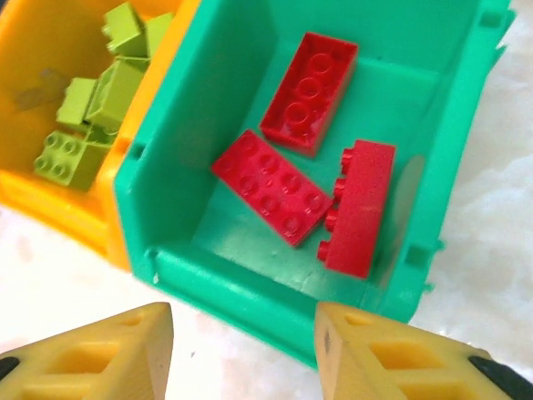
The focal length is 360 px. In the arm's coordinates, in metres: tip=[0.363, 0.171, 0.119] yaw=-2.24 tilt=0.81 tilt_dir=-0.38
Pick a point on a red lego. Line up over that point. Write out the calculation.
Red lego: at (252, 168)
Spot straight below the gripper: (287, 312)
Gap right in the image ≈ -0.018 m
Gap up in the image ≈ 0.074 m
Image right, in the arm's axes = (cos(yaw), sin(yaw)) = (cos(-2.24), sin(-2.24)) = (-0.620, -0.784)
Image up, in the arm's axes = (-sin(yaw), cos(yaw)) = (0.784, -0.620)
Move = gap right × image right + gap up × image up = -0.018 × (-0.620, -0.784) + 0.074 × (0.784, -0.620) = (0.069, -0.032) m
Goal = tip + move = (0.363, 0.171) + (0.069, -0.032) = (0.432, 0.139) m
Distance to move = √(0.069² + (-0.032)²) = 0.076 m
Lined up already (within 0.02 m)? 0.076 ≥ 0.02, so no
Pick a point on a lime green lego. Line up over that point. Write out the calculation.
Lime green lego: at (118, 83)
Spot straight below the gripper: (287, 312)
Gap right in the image ≈ -0.084 m
Gap up in the image ≈ 0.119 m
Image right, in the arm's axes = (cos(yaw), sin(yaw)) = (cos(-2.24), sin(-2.24)) = (-0.620, -0.784)
Image up, in the arm's axes = (-sin(yaw), cos(yaw)) = (0.784, -0.620)
Move = gap right × image right + gap up × image up = -0.084 × (-0.620, -0.784) + 0.119 × (0.784, -0.620) = (0.145, -0.008) m
Goal = tip + move = (0.363, 0.171) + (0.145, -0.008) = (0.508, 0.163) m
Distance to move = √(0.145² + (-0.008)²) = 0.145 m
Lined up already (within 0.02 m)? 0.145 ≥ 0.02, so no
